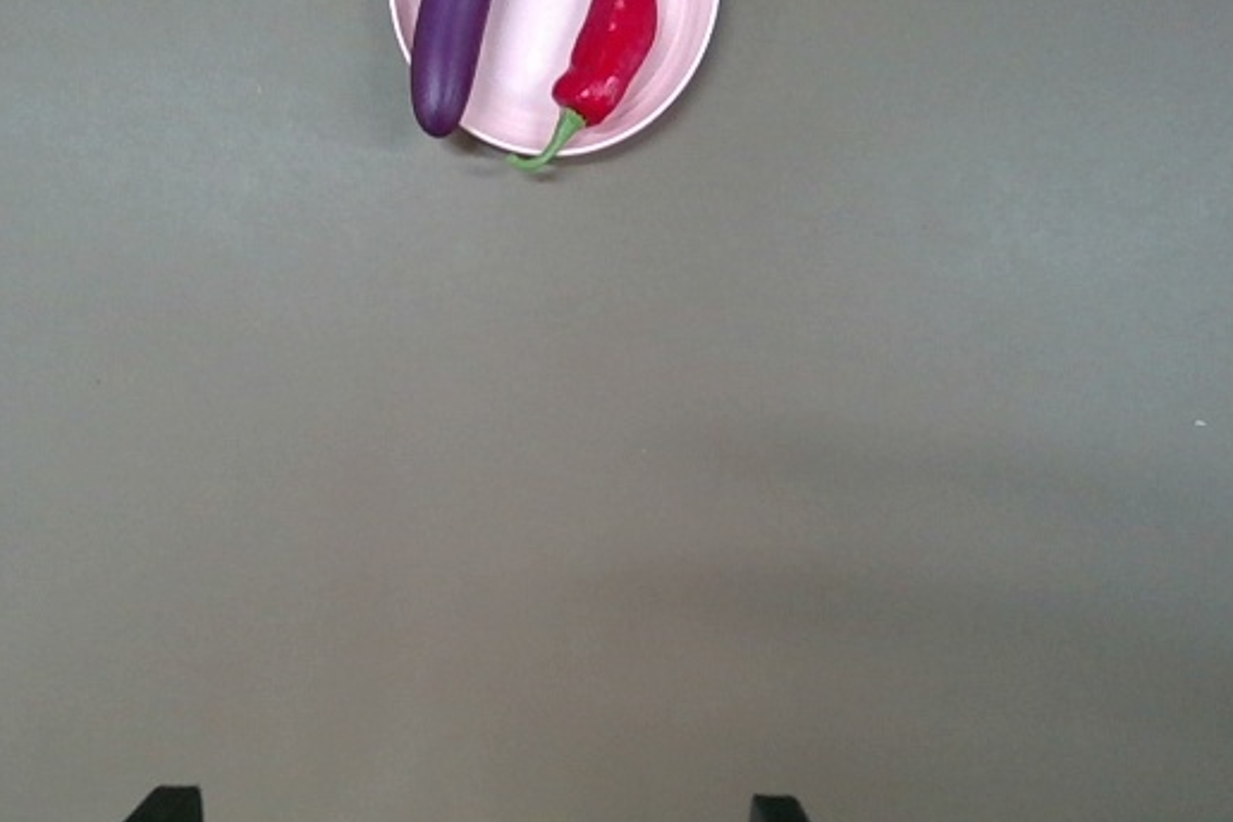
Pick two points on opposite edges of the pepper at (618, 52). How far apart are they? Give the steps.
Actual span: about 4.1 cm
Edges: (579, 35), (642, 63)
Span in the image = sqrt((642 - 579)^2 + (63 - 35)^2) = 69 px
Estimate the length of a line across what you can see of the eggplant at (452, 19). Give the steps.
Actual span: about 3.6 cm
Edges: (420, 11), (482, 27)
Span in the image = sqrt((482 - 420)^2 + (27 - 11)^2) = 64 px
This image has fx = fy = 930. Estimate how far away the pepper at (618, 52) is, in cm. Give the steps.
Depth = focal length * actual span / span in the image = 930 * 4.1 / 69 = 55.3 cm
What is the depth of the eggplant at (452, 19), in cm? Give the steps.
Depth = focal length * actual span / span in the image = 930 * 3.6 / 64 = 52.3 cm
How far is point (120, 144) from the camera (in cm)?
59.7
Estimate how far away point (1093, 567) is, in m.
0.660
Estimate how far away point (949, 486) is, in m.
0.647
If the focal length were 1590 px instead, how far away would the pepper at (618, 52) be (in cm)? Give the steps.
Depth = focal length * actual span / span in the image = 1590 * 4.1 / 69 = 94.5 cm
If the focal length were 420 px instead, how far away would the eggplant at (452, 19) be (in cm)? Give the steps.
Depth = focal length * actual span / span in the image = 420 * 3.6 / 64 = 23.6 cm
